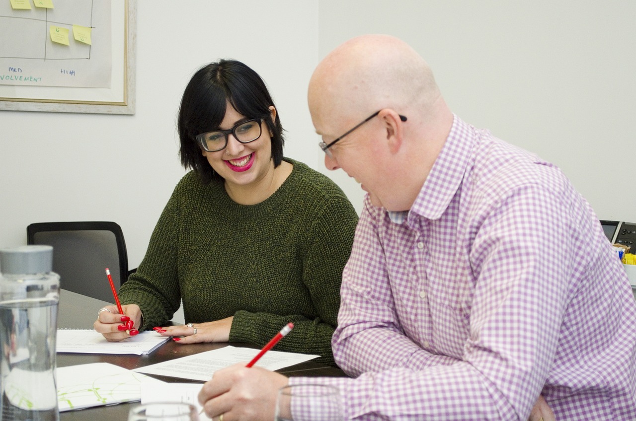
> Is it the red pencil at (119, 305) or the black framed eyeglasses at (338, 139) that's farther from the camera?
The red pencil is further away.
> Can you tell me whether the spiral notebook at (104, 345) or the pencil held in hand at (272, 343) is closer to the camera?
I'd say the pencil held in hand.
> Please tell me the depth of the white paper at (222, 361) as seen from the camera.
5.6 feet or so.
